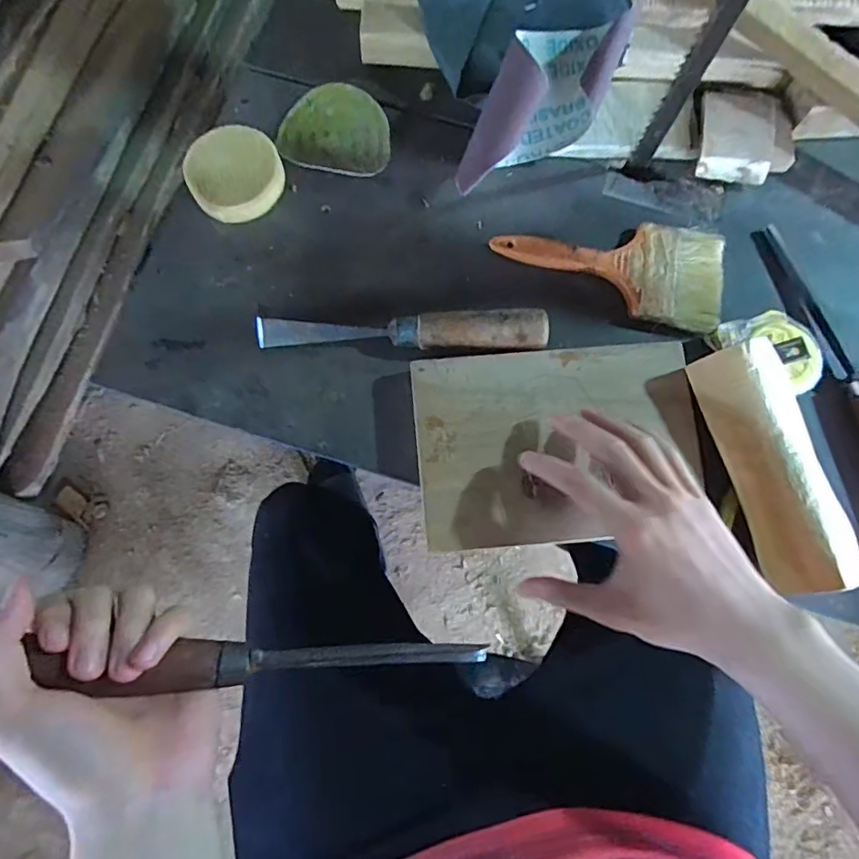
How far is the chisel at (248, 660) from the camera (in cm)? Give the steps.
Edge pixels: (23, 648), (485, 660)
Real span parallel to the image plane ≈ 24.6 cm
Apparent span = √((485 - 23)² + (660 - 648)²) = 462 px
Focal length ≈ 550 px
Distance from the camera = focal length × real span / apparent span = 550 × 24.6 / 462 = 29.3 cm
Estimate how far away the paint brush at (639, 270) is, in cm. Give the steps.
Edge pixels: (490, 239), (724, 286)
Real span parallel to the image plane ≈ 19.8 cm
Apparent span = √((724 - 490)² + (286 - 239)²) = 239 px
Distance from the camera = focal length × real span / apparent span = 550 × 19.8 / 239 = 45.6 cm
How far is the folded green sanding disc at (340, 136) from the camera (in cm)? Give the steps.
Edge pixels: (277, 131), (390, 131)
Real span parallel to the image plane ≈ 10.0 cm
Apparent span = 390 - 277 = 113 px
Distance from the camera = focal length × real span / apparent span = 550 × 10.0 / 113 = 48.7 cm
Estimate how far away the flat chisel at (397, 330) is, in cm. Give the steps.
Edge pixels: (255, 328), (549, 328)
Real span parallel to the image plane ≈ 22.8 cm
Apparent span = 549 - 255 = 294 px
Distance from the camera = focal length × real span / apparent span = 550 × 22.8 / 294 = 42.7 cm
